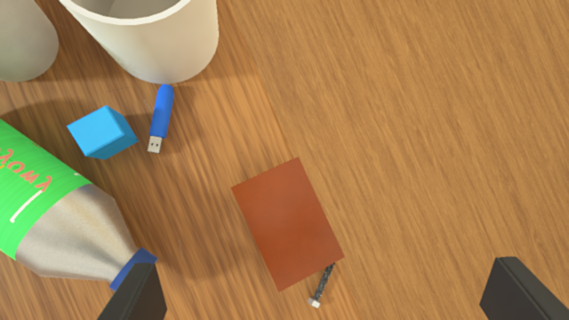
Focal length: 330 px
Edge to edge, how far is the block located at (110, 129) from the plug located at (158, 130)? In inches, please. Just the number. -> 0.4
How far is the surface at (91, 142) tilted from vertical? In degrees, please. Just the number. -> 90
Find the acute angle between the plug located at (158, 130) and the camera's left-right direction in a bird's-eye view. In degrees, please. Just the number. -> 81
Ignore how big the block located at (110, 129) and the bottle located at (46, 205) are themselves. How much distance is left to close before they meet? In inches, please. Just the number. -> 0.5
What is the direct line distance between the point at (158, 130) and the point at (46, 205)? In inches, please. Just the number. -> 3.3
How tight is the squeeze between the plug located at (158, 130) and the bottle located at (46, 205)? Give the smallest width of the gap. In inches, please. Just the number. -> 1.6
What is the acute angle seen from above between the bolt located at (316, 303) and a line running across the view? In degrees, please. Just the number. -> 64
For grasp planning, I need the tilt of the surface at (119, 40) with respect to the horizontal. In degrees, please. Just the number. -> 90
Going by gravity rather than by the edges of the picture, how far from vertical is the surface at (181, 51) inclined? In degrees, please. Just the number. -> 0
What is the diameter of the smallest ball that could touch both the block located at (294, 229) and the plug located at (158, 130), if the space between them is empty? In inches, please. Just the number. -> 2.3
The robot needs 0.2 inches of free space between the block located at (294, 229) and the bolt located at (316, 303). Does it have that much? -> yes
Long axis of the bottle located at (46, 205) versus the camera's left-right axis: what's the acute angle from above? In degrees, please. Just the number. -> 36
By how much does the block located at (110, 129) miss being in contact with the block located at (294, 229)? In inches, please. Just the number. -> 3.1
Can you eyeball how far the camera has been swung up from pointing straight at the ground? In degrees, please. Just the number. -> 10
